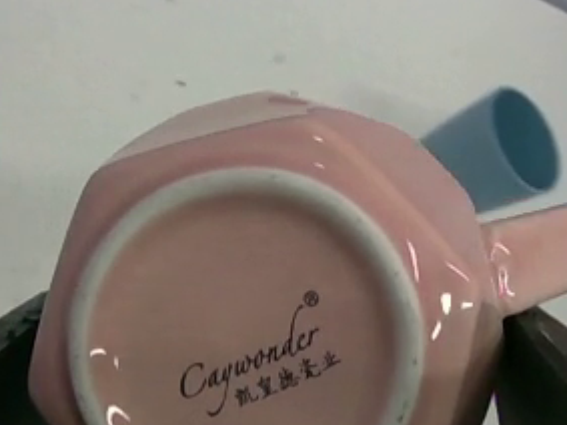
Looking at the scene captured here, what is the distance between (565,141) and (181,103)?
45.7 centimetres

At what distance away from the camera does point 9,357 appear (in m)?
0.128

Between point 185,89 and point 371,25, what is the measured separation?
210 millimetres

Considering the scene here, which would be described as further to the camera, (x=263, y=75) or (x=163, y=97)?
(x=263, y=75)

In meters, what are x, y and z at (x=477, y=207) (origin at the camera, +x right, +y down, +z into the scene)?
(0.134, -0.003, 0.534)

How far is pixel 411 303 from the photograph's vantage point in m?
0.101

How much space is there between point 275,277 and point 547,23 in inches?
32.36

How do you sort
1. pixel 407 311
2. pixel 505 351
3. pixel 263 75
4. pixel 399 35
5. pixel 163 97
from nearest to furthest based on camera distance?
pixel 407 311
pixel 505 351
pixel 163 97
pixel 263 75
pixel 399 35

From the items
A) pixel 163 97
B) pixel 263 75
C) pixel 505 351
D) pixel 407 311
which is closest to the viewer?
pixel 407 311

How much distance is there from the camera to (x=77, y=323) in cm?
10.4

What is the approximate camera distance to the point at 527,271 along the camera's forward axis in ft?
0.422

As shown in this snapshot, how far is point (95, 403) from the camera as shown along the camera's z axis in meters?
0.103

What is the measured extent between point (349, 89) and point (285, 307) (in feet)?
1.628

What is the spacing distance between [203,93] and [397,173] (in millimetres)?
395

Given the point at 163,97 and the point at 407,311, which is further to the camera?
the point at 163,97

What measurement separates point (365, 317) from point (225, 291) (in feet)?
0.061

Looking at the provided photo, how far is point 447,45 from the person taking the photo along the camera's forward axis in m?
0.694

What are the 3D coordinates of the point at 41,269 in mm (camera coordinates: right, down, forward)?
(-119, 28, 391)

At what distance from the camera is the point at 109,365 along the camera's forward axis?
0.104 meters

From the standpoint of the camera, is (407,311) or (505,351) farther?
(505,351)

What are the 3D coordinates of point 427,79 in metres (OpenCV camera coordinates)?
(0.122, -0.112, 0.654)

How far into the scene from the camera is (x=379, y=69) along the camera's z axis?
0.617m

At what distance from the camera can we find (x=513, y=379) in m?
0.128
